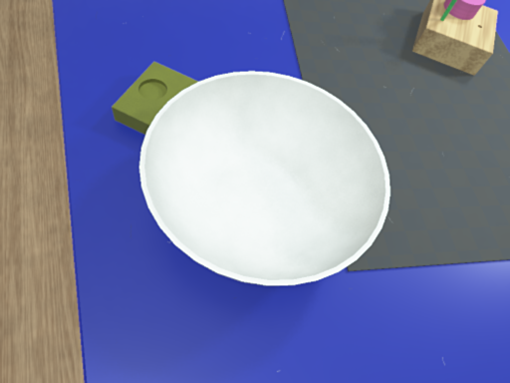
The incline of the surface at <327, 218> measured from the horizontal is 32°.
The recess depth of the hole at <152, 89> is 4 millimetres.
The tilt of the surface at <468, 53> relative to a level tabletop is 90°.
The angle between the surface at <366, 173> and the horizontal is 62°.
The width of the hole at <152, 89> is 24 millimetres.
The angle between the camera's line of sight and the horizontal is 59°.
